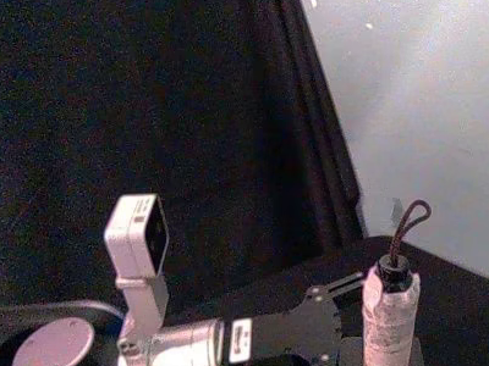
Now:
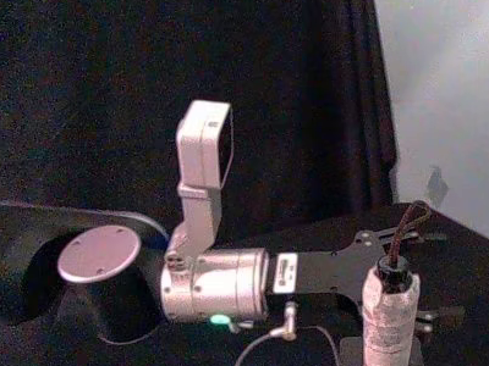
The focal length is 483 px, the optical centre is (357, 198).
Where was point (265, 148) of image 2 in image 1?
[228, 203]
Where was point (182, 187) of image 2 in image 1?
[120, 280]
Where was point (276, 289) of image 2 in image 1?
[232, 358]
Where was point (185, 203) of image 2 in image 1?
[126, 293]
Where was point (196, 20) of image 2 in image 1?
[143, 90]
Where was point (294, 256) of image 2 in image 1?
[247, 322]
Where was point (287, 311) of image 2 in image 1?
out of view
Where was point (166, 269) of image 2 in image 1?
[121, 355]
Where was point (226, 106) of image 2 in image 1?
[153, 197]
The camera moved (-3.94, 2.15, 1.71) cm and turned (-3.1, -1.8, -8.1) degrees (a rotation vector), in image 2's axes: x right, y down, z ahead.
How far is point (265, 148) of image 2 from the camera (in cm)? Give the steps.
Match in image 1: (228, 203)
Lens distortion: small
With the camera's turn undone = (228, 203) rotated by (3.1, 1.8, 8.1) degrees = (246, 160)
Parallax in x = 246 - 265 = -19 px
Pixels from centre = 246 - 357 = -111 px
Depth = (focal length × move right - pixels from centre × move ahead) / parallax = (483 × (-3.94) - (-111) × 1.71) / (-19) = (-1903.02 - (-189.81)) / (-19) = -1713.21 / (-19) = 90.2 cm
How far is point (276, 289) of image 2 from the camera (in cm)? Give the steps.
Match in image 1: (232, 358)
Lens distortion: small
With the camera's turn undone = (232, 358) rotated by (3.1, 1.8, 8.1) degrees = (231, 311)
Parallax in x = 231 - 276 = -45 px
Pixels from centre = 231 - 357 = -126 px
Depth = (focal length × move right - pixels from centre × move ahead) / parallax = (483 × (-3.94) - (-126) × 1.71) / (-45) = (-1903.02 - (-215.46)) / (-45) = -1687.56 / (-45) = 37.5 cm
